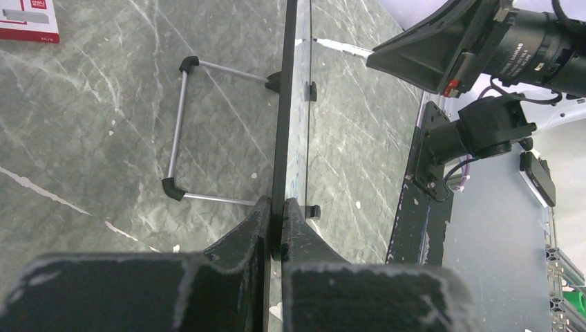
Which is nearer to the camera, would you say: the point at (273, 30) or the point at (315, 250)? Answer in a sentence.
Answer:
Out of the point at (273, 30) and the point at (315, 250), closest to the camera is the point at (315, 250).
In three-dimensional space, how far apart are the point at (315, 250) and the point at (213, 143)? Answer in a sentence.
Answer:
The segment joining the point at (315, 250) and the point at (213, 143) has a length of 26.0 cm.
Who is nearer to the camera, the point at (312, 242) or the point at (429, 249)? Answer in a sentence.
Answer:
Looking at the point at (312, 242) and the point at (429, 249), what sits nearer the lens is the point at (312, 242).
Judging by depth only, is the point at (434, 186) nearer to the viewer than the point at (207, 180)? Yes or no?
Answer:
no
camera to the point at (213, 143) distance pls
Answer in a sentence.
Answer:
The point at (213, 143) lies at roughly 32.0 cm from the camera.
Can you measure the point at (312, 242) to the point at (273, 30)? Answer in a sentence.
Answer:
The real-world distance between the point at (312, 242) and the point at (273, 30) is approximately 39.1 cm.
